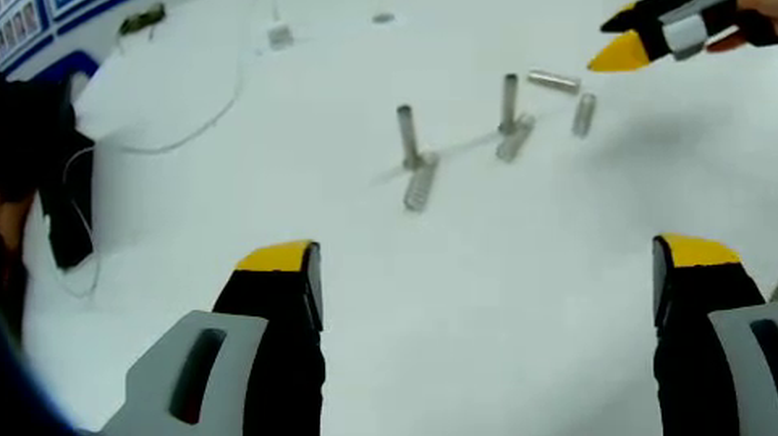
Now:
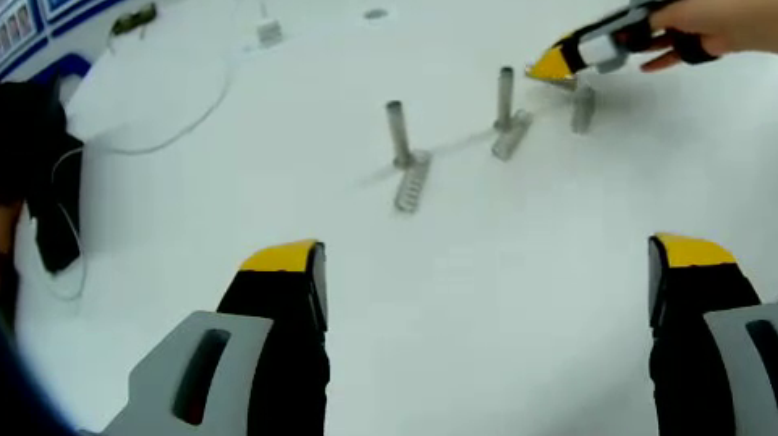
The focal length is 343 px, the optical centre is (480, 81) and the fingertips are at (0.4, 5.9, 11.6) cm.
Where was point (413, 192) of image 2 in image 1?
[421, 193]
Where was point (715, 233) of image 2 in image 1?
[717, 233]
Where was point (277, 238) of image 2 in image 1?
[278, 237]
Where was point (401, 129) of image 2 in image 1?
[411, 132]
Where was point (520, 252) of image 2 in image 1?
[522, 250]
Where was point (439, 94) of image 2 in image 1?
[445, 98]
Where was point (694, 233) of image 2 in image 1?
[698, 233]
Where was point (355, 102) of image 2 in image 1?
[364, 106]
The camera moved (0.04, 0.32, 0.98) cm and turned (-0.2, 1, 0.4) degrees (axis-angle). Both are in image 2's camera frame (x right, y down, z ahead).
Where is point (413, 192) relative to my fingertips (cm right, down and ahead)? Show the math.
In image 1: (421, 193)
Lens distortion: small
Corrected for the turn = (421, 193) rotated by (0.2, -1, -0.4) degrees = (416, 192)
Disparity in x = 416 - 413 = 3 px, too small to triangulate
Depth by eye ≈ 23.5 cm
Right of the camera ≈ -4.8 cm
Down from the camera ≈ 8.0 cm
Offset = (right, down, depth) - fingertips = (-4.8, 8.0, 23.5) - (0.4, 5.9, 11.6) = (-5.2, 2.1, 11.9) cm
Between the fingers? no
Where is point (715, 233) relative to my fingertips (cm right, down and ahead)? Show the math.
In image 1: (717, 233)
Lens distortion: too large to triangulate
Depth by eye ≈ 19.3 cm
Right of the camera ≈ 17.5 cm
Down from the camera ≈ 11.3 cm
Offset = (right, down, depth) - fingertips = (17.5, 11.3, 19.3) - (0.4, 5.9, 11.6) = (17.1, 5.4, 7.7) cm
Between the fingers? no
